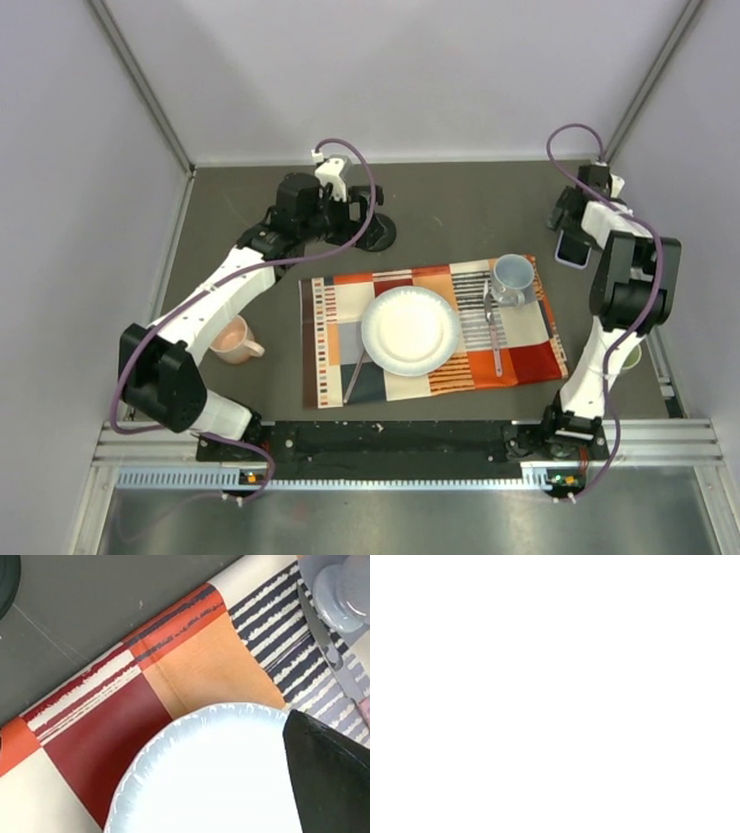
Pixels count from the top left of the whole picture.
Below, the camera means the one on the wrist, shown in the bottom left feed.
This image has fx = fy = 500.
Depth-wise, the point at (350, 622) or the point at (67, 556): which comes first?
the point at (67, 556)
Say whether the point at (185, 663) sits closer to the lens than the point at (38, 741) does. Write 1 for yes and 0 for no.
0
Any idea how far the point at (8, 566) is from the point at (185, 663)? In mm, please.
150mm
What's the depth of the point at (111, 726) in this frame? In mm, please.
359mm
